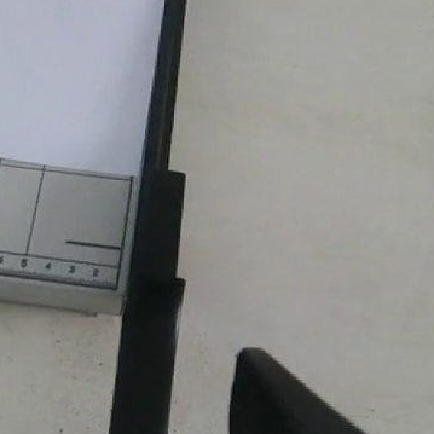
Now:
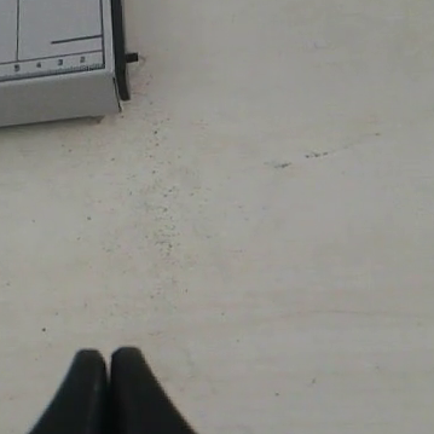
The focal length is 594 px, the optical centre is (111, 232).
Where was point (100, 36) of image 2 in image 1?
[119, 249]
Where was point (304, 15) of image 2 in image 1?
[325, 251]
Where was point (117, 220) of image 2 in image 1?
out of view
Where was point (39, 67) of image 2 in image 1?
[48, 268]
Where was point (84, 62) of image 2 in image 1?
[96, 276]
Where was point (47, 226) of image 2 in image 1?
[16, 429]
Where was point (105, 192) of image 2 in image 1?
[85, 404]
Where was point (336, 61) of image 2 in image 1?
[347, 314]
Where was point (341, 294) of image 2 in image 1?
out of view
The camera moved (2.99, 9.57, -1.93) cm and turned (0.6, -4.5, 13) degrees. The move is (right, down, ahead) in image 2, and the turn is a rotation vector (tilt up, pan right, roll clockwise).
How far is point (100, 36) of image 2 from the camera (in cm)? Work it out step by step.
In image 1: (119, 249)
Lens distortion: small
Corrected for the turn = (119, 249) rotated by (-0.6, 4.5, -13) degrees = (170, 248)
Shift in y = 248 - 36 = 212 px
Pixels from centre = 248 - 232 = 16 px
Depth = (focal length * move down - pixels from centre * move ahead) / shift = (594 * 9.57 - 16 * (-1.93)) / 212 = (5684.58 - (-30.88)) / 212 = 5715.46 / 212 = 27.0 cm
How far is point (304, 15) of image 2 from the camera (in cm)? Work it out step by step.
In image 1: (325, 251)
Lens distortion: small
Corrected for the turn = (325, 251) rotated by (-0.6, 4.5, -13) degrees = (378, 202)
Shift in y = 202 - 15 = 187 px
Pixels from centre = 202 - 232 = -30 px
Depth = (focal length * move down - pixels from centre * move ahead) / shift = (594 * 9.57 - (-30) * (-1.93)) / 187 = (5684.58 - 57.9) / 187 = 5626.68 / 187 = 30.1 cm
